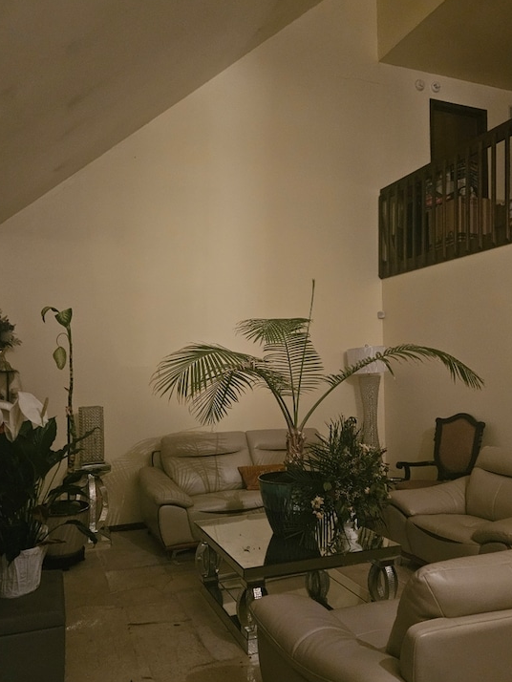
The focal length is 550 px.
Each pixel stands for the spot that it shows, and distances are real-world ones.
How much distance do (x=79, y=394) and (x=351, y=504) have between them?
2.76 m

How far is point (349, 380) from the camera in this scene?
5.72 metres

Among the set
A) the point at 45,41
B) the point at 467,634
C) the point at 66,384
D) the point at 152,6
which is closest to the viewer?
the point at 467,634

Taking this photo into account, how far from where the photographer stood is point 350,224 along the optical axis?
5.78 m

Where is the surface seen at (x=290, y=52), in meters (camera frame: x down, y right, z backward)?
(-2.89, 0.35, -5.59)

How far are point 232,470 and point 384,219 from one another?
3.05m

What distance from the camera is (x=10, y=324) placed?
4394 millimetres

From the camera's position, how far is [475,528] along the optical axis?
10.9 ft

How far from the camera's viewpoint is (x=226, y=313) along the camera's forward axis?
525 cm

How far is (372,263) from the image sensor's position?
585 centimetres

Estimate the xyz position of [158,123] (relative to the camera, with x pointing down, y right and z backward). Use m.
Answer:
(-1.97, -0.89, -5.06)

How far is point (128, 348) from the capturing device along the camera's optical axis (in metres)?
4.88

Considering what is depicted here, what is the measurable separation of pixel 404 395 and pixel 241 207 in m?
2.43

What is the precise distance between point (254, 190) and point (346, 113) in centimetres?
137

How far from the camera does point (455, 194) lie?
488 cm

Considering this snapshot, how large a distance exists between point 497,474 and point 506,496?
0.23 meters

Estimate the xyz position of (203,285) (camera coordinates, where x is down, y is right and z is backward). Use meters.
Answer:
(-0.52, -0.49, -5.18)

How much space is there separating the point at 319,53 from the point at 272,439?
12.9 feet

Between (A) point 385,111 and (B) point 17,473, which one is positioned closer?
(B) point 17,473

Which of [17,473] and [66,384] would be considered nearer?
[17,473]

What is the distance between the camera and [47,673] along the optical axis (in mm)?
2237

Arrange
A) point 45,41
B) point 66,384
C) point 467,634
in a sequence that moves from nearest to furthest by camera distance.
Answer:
point 467,634, point 45,41, point 66,384

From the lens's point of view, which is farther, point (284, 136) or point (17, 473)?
point (284, 136)
